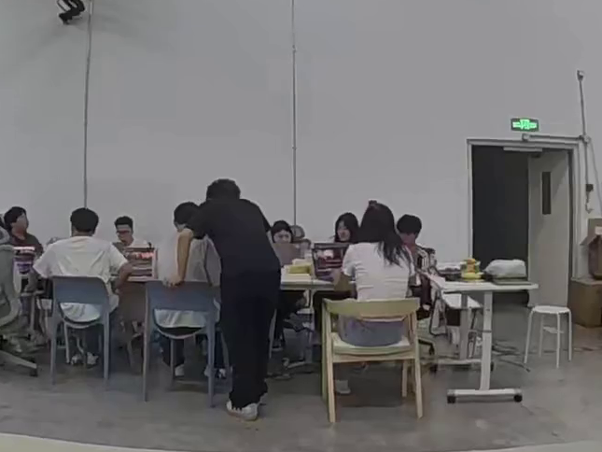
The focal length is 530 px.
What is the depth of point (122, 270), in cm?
355.1
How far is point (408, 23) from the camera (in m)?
5.96
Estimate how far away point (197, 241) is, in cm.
328.0
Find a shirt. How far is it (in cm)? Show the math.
Position in the image: (236, 226)
Edges: (222, 199), (243, 277)
Span in the image = √((243 − 222)² + (277 − 199)²) = 81 px
True span ≈ 48.6 cm
Depth = focal length × true span / span in the image = 530 × 48.6 / 81 = 318.0 cm
